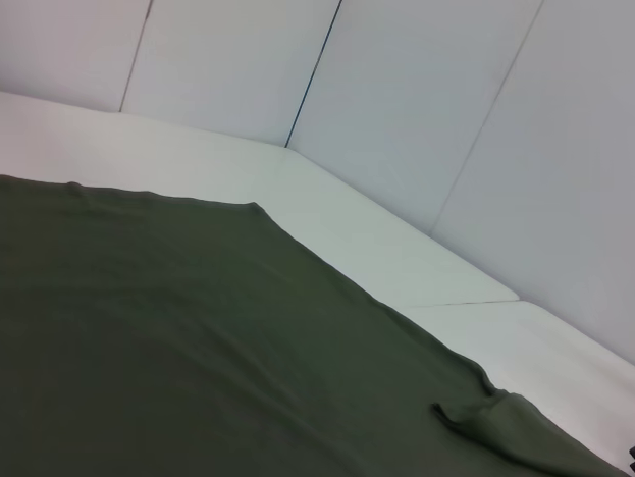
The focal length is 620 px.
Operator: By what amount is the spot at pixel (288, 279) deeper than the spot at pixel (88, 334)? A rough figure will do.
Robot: 22 cm
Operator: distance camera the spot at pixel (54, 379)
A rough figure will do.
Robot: 36 cm
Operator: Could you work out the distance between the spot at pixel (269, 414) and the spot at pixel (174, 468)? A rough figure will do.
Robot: 9 cm
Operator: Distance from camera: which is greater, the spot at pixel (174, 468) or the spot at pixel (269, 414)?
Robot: The spot at pixel (269, 414)
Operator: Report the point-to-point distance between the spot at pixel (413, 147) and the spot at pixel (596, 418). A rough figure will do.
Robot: 57 cm
